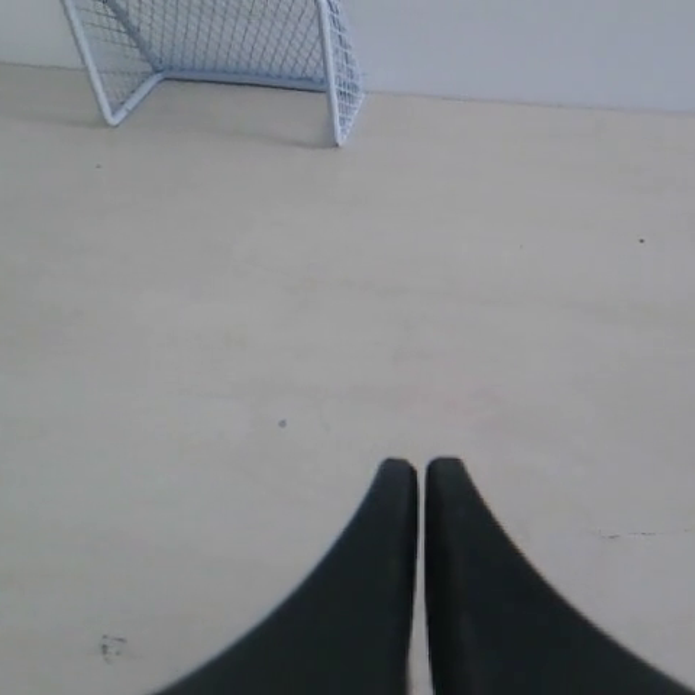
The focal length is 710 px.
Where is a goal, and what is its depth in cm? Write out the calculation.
Location: (290, 44)
Endpoints: (89, 72), (359, 72)
Apparent span = 359 - 89 = 270 px
True span ≈ 21.1 cm
Depth = focal length * true span / apparent span = 710 * 21.1 / 270 = 55.5 cm
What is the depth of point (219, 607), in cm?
31.9
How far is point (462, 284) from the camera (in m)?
0.459
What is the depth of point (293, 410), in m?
0.392
